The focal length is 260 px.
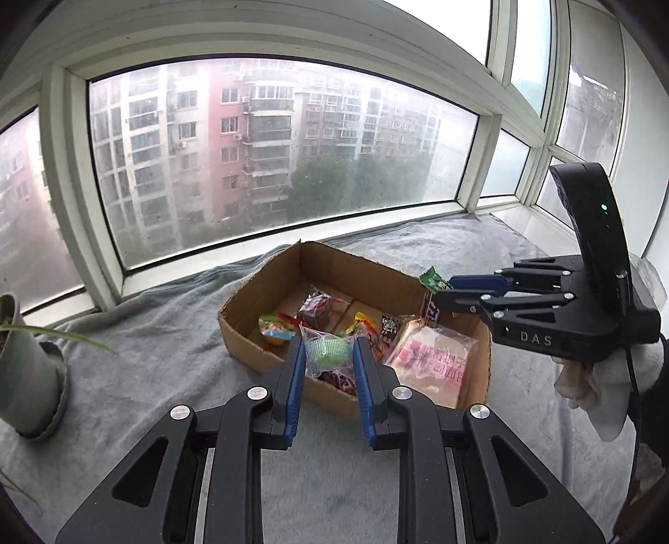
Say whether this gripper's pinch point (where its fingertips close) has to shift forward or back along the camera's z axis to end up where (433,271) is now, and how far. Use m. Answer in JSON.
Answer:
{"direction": "forward", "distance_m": 0.085}

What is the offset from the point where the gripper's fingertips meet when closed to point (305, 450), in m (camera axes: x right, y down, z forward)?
(-0.021, 0.117, 0.060)

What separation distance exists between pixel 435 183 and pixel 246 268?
517 millimetres

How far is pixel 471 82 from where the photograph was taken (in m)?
0.352

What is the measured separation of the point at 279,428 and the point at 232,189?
346mm

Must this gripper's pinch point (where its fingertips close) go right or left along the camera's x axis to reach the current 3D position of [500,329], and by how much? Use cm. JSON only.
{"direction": "right", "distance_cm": 10.1}

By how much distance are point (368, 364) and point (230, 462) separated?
0.206ft

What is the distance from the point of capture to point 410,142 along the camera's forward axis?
0.467 meters

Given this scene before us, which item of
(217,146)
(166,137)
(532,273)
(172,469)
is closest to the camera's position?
(172,469)

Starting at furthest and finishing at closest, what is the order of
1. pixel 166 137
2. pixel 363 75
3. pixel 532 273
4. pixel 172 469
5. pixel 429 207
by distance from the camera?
1. pixel 429 207
2. pixel 363 75
3. pixel 166 137
4. pixel 532 273
5. pixel 172 469

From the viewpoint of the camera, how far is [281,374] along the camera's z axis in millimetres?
88

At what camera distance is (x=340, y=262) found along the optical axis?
0.332 meters

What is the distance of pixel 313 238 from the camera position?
1.422 ft

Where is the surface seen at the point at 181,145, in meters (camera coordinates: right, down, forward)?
(-0.188, -0.169, 0.256)

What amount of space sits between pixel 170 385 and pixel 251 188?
0.287m

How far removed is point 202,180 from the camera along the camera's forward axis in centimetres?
30.4

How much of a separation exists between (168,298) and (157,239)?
0.286 feet

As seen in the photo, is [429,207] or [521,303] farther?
[429,207]

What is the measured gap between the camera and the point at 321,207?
1.474ft

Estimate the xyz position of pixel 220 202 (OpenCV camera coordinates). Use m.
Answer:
(-0.158, -0.110, 0.338)

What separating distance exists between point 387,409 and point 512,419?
27.5cm

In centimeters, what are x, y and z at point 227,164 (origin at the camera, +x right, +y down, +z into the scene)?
(-14.0, -15.7, 31.1)

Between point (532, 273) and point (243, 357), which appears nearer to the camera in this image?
point (532, 273)

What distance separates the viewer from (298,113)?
317 mm

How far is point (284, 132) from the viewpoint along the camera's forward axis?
327mm

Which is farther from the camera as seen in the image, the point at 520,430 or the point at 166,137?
the point at 166,137

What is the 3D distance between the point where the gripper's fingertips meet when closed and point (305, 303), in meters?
0.152
